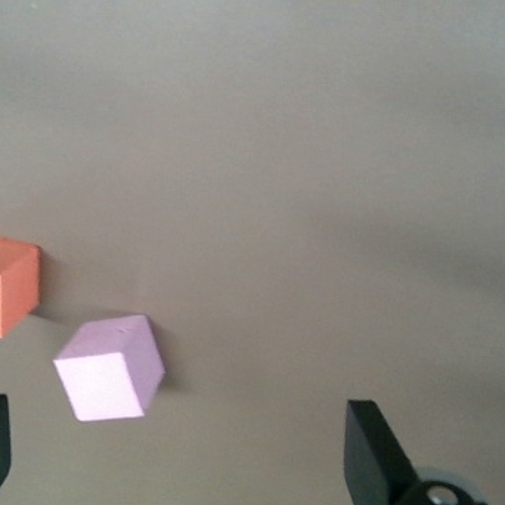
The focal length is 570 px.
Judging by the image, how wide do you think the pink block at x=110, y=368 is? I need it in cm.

9.0 centimeters

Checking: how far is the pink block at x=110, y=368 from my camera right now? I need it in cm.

45.0 centimeters

